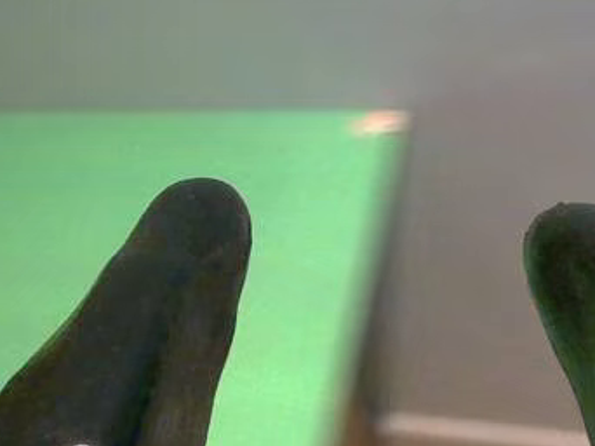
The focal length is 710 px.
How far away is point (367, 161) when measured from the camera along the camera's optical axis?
1.620 ft

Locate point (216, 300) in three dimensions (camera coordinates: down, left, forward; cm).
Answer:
(0.9, 0.9, 8.4)

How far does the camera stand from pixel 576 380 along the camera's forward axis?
90mm

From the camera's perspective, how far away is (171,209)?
90 mm

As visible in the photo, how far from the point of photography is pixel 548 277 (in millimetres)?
94

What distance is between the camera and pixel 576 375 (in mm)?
90

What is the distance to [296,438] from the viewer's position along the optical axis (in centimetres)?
36.2

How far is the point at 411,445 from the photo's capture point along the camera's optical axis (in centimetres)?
86.9

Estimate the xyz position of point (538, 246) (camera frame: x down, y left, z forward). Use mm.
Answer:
(3, -33, 97)

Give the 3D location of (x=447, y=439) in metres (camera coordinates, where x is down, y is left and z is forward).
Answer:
(0.256, -0.179, 0.851)

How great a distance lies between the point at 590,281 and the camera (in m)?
0.082

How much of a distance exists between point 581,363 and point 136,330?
54mm

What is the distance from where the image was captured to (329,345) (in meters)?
0.395
